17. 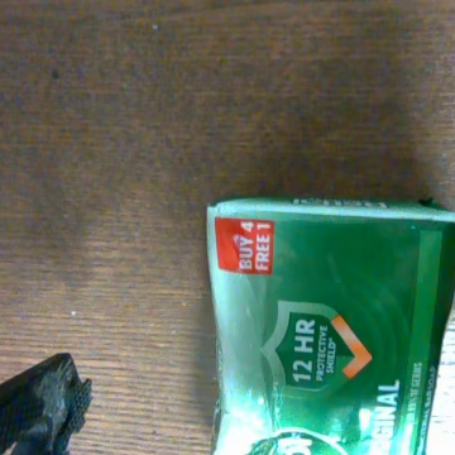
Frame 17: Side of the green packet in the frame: right.
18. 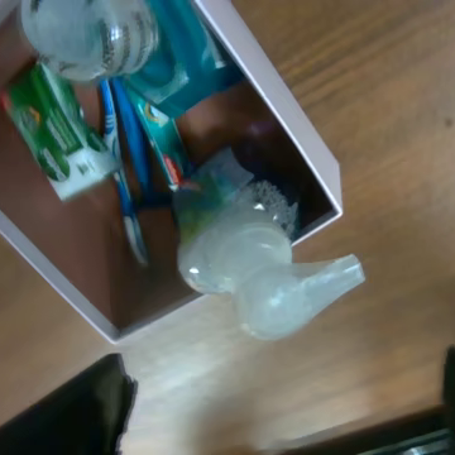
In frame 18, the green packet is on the left.
